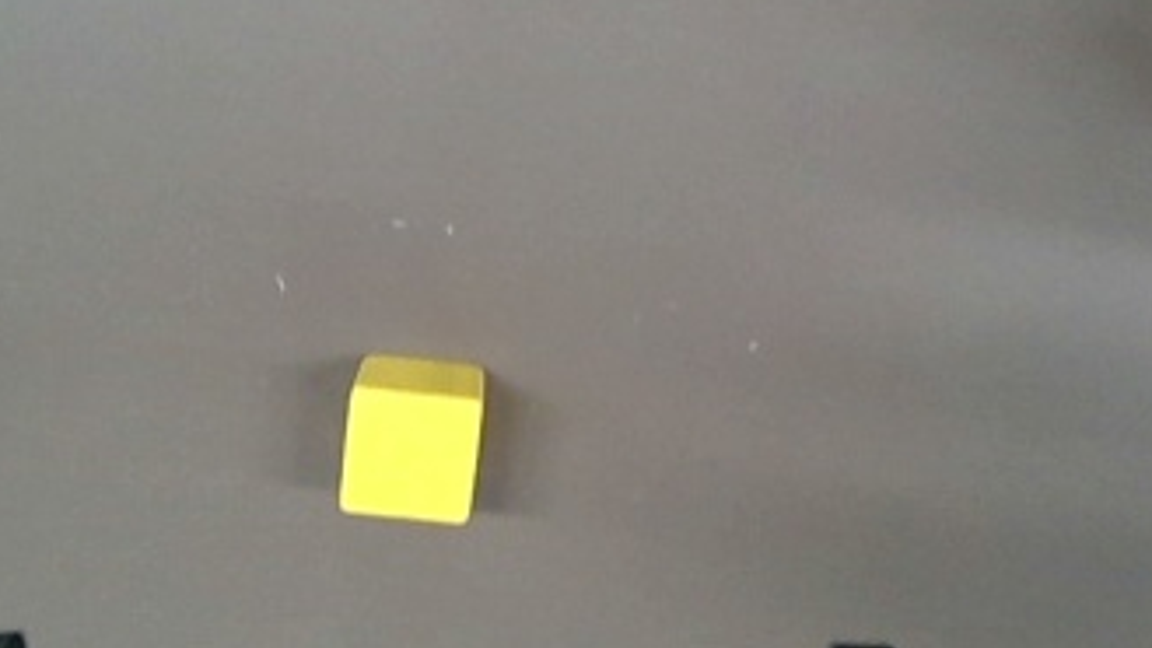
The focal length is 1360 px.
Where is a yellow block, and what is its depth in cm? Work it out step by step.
Position in the image: (418, 408)
Edge pixels: (405, 516), (420, 363)
Apparent size = √((420 − 405)² + (516 − 363)²) = 154 px
Physical size ≈ 5.8 cm
Depth = focal length × physical size / apparent size = 1360 × 5.8 / 154 = 51.2 cm
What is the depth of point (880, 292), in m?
0.55
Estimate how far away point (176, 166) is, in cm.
54.6
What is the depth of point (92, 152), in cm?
54.6
